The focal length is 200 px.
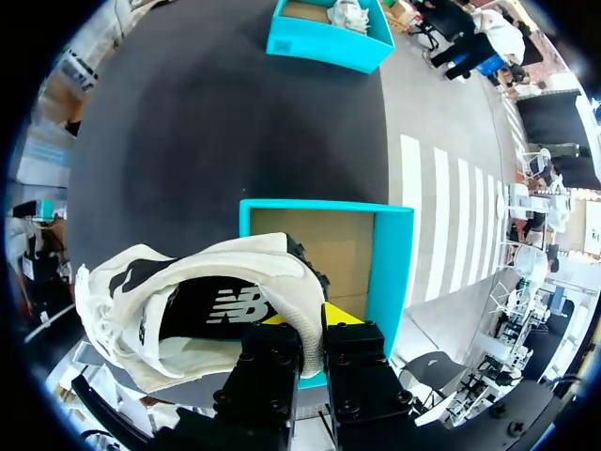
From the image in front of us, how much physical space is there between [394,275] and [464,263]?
6.963ft

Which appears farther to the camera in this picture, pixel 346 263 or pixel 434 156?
pixel 434 156

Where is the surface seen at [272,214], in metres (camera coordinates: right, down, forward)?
(-0.084, -0.034, 0.400)

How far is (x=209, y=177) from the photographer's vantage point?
36.0cm

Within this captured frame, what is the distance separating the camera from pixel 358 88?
425 mm

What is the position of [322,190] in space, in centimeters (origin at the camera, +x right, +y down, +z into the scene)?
(1.9, -9.0, 42.8)

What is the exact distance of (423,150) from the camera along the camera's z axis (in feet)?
4.763

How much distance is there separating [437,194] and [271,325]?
188.2 cm

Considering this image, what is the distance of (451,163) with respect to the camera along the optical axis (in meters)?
1.572

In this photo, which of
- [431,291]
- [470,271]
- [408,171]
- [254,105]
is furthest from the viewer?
[470,271]

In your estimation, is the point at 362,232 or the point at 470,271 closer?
the point at 362,232

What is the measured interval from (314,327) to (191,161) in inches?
16.37

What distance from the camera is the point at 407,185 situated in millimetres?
1422

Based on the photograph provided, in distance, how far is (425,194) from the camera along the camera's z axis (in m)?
1.489

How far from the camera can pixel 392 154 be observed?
4.472 ft

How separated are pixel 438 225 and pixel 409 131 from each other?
2.884 ft

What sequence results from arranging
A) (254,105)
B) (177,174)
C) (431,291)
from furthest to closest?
(431,291) > (254,105) > (177,174)

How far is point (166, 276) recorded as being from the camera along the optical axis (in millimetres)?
82

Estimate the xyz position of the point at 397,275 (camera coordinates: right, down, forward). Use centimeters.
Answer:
(17.3, 9.2, 37.5)

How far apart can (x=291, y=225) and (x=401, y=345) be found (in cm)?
192.7

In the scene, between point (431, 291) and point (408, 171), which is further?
point (431, 291)

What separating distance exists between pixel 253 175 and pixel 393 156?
1.317 meters

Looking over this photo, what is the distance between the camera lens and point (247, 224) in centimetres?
28.1
